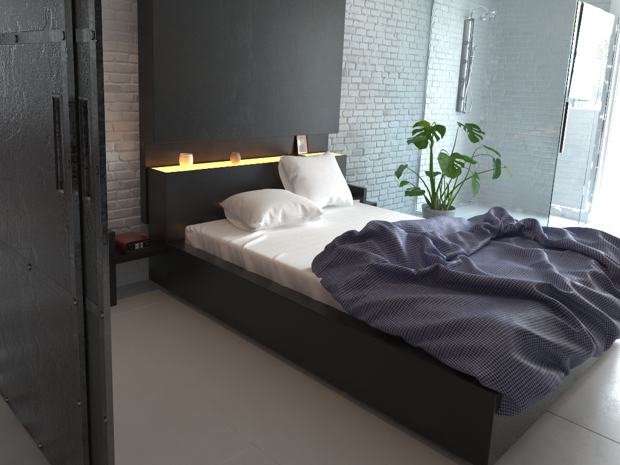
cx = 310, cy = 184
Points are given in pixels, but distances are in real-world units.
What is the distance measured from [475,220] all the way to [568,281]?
109cm

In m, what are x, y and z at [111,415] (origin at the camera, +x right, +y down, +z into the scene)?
(-0.56, 0.65, 1.52)

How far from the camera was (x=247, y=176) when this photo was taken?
3.66 meters

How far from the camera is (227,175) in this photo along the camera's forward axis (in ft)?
11.6

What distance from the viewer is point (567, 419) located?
2.25 meters

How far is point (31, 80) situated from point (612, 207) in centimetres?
564

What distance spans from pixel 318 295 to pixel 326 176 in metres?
1.45

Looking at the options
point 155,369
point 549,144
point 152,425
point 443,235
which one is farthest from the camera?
point 549,144

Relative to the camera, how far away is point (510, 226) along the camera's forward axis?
117 inches

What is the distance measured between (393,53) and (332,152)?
120 cm

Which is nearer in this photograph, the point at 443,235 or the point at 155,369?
the point at 155,369

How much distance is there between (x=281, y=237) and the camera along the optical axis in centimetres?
316

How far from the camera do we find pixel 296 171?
3750 mm

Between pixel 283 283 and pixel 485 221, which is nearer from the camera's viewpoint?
pixel 283 283

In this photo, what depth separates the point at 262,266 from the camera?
280 cm

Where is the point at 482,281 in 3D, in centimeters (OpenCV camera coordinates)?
(72, 40, 221)

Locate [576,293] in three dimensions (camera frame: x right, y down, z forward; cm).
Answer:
(108, 44, 216)

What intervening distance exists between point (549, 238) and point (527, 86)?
7.72ft

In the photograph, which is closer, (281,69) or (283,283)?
(283,283)

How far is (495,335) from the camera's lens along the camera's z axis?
6.25ft

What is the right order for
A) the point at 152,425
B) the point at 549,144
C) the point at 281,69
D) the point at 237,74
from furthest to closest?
the point at 549,144
the point at 281,69
the point at 237,74
the point at 152,425

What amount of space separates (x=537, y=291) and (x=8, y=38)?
2.10 metres

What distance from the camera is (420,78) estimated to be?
5.46 m
